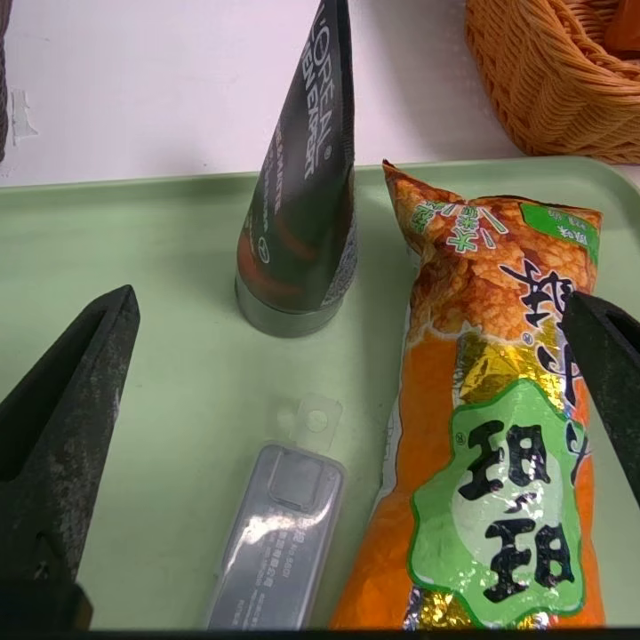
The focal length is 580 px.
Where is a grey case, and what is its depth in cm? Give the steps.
Pixel: (279, 542)
Endpoints: (231, 531), (325, 559)
Size in pixels = √((325 - 231)² + (559 - 531)²) = 98 px
True size ≈ 3.4 cm
Depth = focal length × true size / size in pixels = 580 × 3.4 / 98 = 20.1 cm
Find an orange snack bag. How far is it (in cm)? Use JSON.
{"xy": [492, 426], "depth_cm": 17.9}
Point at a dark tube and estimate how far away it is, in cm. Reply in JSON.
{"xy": [301, 178], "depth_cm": 15.6}
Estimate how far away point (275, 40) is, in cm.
33.9
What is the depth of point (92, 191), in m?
0.26
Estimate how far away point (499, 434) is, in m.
0.18
